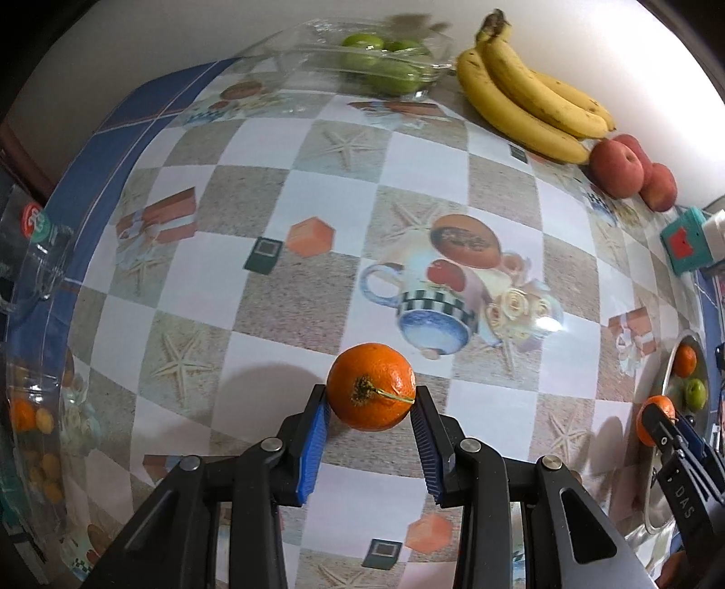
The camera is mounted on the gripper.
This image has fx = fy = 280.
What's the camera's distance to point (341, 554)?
12.3 cm

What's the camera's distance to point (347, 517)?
13.0 cm

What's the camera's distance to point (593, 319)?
16.9 cm

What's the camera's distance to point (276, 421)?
14.3 cm

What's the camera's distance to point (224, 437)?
13.7 cm

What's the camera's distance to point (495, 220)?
18.1 cm

